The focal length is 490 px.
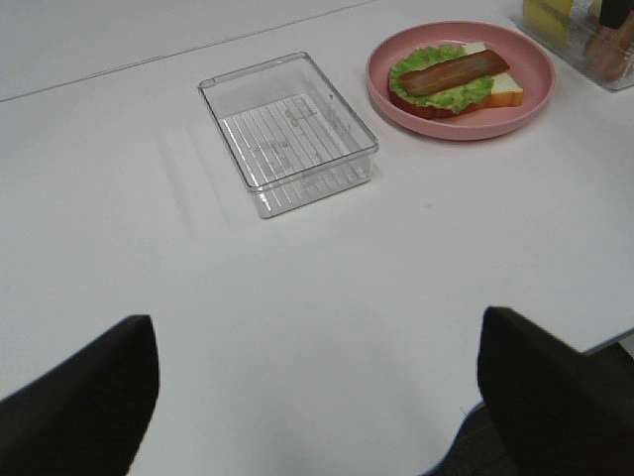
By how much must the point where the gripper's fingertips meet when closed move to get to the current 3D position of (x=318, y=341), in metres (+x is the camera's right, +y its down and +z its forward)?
(0.003, 0.068, 0.268)

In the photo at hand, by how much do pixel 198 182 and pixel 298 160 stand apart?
10.9 centimetres

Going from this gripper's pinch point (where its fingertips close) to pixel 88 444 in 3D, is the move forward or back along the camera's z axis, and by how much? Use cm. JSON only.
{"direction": "back", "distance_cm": 3.4}

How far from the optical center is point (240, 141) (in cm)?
55.6

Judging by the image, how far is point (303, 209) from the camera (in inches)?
18.98

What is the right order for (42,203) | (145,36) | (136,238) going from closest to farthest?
(136,238)
(42,203)
(145,36)

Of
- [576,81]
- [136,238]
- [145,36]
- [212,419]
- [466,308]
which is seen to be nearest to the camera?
[212,419]

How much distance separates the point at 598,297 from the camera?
399 mm

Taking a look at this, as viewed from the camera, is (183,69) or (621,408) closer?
(621,408)

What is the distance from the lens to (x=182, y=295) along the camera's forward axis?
0.43 metres

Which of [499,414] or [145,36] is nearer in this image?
[499,414]

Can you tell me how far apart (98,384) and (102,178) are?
0.48 metres

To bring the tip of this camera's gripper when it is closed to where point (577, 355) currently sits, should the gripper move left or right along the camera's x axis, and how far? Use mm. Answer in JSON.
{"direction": "right", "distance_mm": 49}

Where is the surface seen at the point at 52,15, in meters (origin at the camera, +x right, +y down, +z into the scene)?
(-0.420, -0.320, 0.787)

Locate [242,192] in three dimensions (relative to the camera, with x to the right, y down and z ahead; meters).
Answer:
(-0.075, -0.024, 0.503)

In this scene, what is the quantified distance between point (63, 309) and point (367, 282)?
10.31 inches

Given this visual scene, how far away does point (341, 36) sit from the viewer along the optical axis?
691 mm

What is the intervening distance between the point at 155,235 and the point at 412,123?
11.40 inches

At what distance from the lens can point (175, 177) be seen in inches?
20.64

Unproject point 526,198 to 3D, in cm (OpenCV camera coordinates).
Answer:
(20.3, -1.7, 47.3)

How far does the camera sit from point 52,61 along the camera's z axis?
2.274 ft

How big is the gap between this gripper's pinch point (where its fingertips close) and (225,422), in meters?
0.27

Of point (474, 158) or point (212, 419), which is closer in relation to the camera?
point (212, 419)

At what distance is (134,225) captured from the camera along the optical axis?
1.583ft

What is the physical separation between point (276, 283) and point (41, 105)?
1.382 ft

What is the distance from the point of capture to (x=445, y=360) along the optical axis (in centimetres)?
37.2

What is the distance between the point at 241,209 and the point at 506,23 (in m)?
0.47
